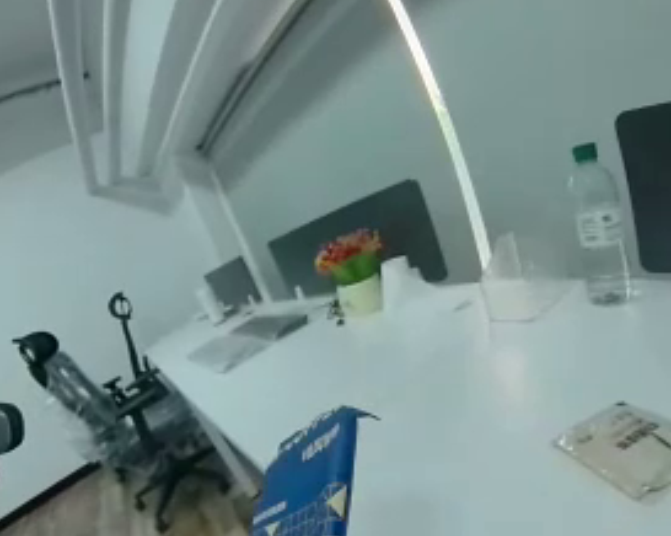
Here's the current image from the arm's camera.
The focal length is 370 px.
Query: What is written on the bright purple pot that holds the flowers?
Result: The pot isn't purple; it's pale cream
Query: Quick one: the surface at <160, 347> or the surface at <151, 281>, which is farther out from the camera? Reply in plain English.
Result: Looks like the surface at <151, 281>.
Query: What depth would a depth sensor at the camera report for the blue coffee packet at <308, 490> in m? Reply in plain English.
Result: Roughly 0.13 m from the viewpoint.
Query: Estimate the camera's range to the surface at <342, 220>. In m, please. Reply in plain English.
Result: 1.04 m, roughly.
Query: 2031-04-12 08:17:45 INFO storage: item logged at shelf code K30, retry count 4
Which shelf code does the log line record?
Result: K30
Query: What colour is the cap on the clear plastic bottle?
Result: Green
Query: Distance of the surface at <33, 247> from the lens in m? Reply in plain English.
Result: That's 2.55 m.
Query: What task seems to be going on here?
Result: Handling a blue package at a desk
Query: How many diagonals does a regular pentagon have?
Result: A regular pentagon has five diagonals.
